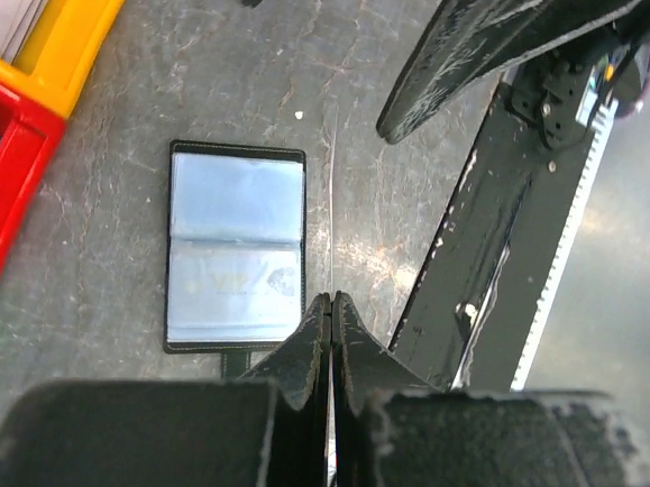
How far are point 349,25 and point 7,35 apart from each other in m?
0.256

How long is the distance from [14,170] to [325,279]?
0.220 meters

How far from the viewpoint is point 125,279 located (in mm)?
318

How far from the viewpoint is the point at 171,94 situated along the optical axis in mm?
340

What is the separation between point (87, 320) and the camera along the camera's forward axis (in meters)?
0.310

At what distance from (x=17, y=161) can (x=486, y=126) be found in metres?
0.368

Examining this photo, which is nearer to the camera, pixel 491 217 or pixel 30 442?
pixel 30 442

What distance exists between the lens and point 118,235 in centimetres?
32.0

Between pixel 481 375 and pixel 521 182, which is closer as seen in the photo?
pixel 481 375

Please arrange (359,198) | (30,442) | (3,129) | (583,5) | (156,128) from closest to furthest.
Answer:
(30,442)
(583,5)
(3,129)
(156,128)
(359,198)

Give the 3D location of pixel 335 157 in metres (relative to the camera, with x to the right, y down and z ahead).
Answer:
(0.009, -0.071, 0.366)

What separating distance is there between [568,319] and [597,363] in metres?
0.051

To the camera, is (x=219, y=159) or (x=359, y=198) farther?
(x=359, y=198)

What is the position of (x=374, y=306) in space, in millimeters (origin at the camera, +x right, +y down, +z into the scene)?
(41, 52, 360)

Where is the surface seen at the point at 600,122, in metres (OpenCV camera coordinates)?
(0.279, -0.123, 0.434)

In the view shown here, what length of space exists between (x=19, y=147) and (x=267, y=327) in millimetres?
198

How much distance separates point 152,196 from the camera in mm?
329

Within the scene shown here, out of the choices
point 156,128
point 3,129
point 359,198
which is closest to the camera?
point 3,129

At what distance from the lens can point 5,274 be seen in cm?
30.1

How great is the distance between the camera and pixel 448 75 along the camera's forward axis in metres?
0.113

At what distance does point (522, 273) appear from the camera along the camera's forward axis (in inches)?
15.49

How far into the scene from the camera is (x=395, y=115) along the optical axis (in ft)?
0.389

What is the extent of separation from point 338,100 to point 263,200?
111 mm
